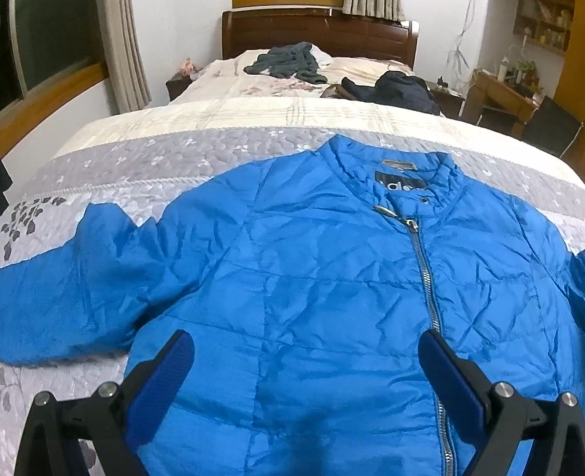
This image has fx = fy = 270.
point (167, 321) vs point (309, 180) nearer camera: Point (167, 321).
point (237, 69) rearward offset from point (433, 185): 150.9 cm.
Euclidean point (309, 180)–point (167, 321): 19.5 cm.
